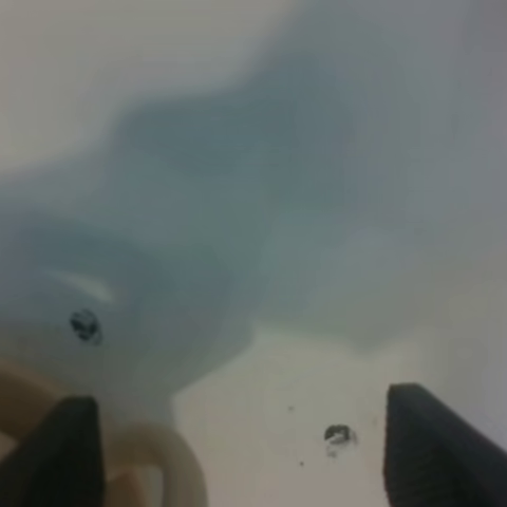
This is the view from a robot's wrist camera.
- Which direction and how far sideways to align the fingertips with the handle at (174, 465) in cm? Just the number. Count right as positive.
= -1.4
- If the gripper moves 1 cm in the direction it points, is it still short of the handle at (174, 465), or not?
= yes
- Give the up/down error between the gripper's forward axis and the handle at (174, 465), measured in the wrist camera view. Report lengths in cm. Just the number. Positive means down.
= +3.6
